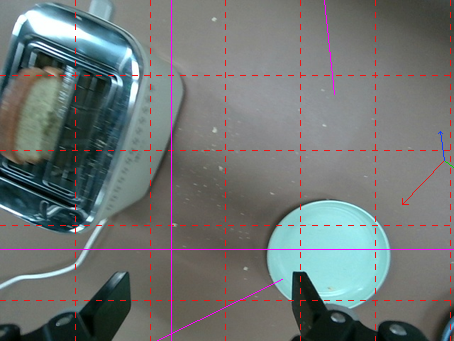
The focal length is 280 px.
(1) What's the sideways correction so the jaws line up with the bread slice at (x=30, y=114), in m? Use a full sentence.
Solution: The horizontal offset in the image from the tool tip to the bread slice at (x=30, y=114) is 0.188 m left.
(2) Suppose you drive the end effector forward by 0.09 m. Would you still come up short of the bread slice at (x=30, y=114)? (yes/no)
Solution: Yes.
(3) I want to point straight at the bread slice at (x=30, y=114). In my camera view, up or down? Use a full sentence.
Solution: In the gripper's camera frame, the direction toward the bread slice at (x=30, y=114) is up.
